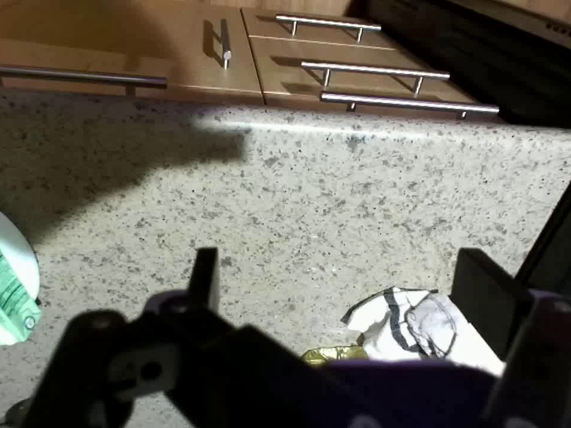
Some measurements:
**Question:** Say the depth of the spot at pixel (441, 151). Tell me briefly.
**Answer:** The estimated depth of the spot at pixel (441, 151) from the camera is 17.0 in.

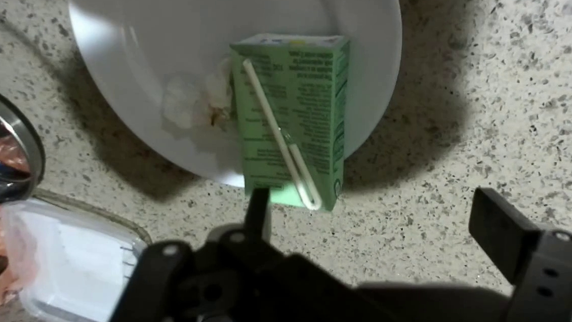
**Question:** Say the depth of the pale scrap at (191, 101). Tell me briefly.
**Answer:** The estimated depth of the pale scrap at (191, 101) from the camera is 11.0 in.

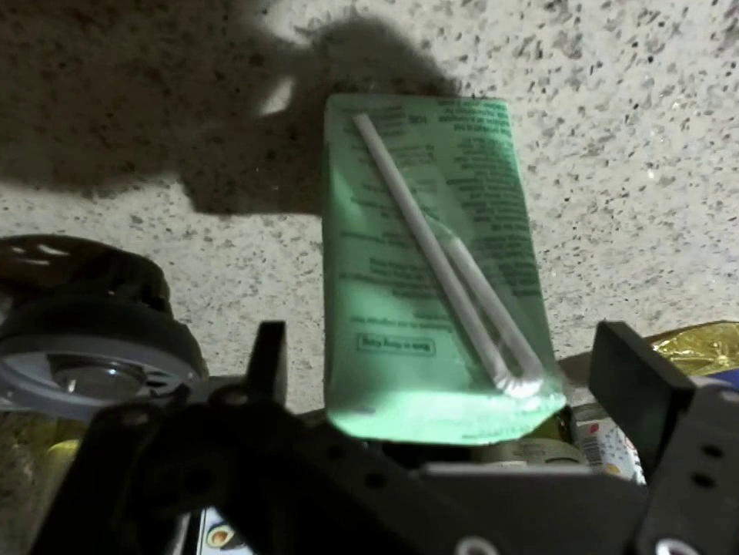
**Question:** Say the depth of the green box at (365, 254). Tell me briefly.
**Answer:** The estimated depth of the green box at (365, 254) from the camera is 6.2 in.

